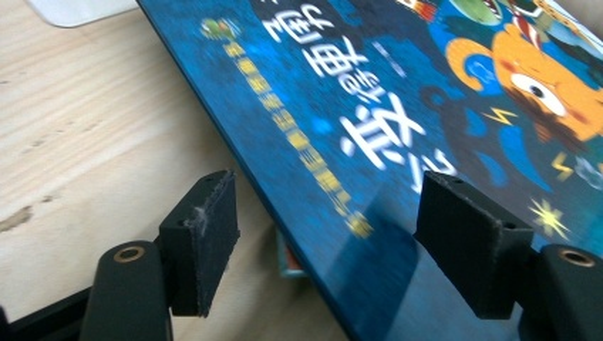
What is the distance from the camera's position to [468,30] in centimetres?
19.9

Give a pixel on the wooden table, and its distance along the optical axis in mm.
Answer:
(86,134), 132 mm

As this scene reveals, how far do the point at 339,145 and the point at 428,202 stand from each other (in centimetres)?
3.7

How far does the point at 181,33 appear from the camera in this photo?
0.412 ft

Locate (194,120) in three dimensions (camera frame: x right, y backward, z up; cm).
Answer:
(-5.2, -15.0, 2.5)

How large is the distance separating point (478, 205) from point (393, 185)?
0.120 feet

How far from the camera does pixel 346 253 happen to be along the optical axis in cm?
9.0

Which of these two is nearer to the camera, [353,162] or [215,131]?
[353,162]

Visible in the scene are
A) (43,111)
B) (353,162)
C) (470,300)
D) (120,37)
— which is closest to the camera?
(470,300)

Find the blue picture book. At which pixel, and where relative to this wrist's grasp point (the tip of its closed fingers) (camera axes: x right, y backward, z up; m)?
(398, 107), offset (0.035, -0.029, 0.037)

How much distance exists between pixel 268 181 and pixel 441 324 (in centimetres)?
6.4

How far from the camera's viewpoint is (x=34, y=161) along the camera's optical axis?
0.121m

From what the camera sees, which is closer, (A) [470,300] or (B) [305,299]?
(A) [470,300]

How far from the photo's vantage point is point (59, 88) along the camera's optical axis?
137mm

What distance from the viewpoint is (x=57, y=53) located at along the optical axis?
14.4 centimetres

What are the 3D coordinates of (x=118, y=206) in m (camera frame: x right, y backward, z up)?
(-0.073, -0.123, -0.014)

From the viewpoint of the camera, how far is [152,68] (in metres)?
0.156

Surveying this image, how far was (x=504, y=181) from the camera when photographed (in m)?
0.131

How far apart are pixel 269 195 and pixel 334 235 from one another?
2.3 centimetres
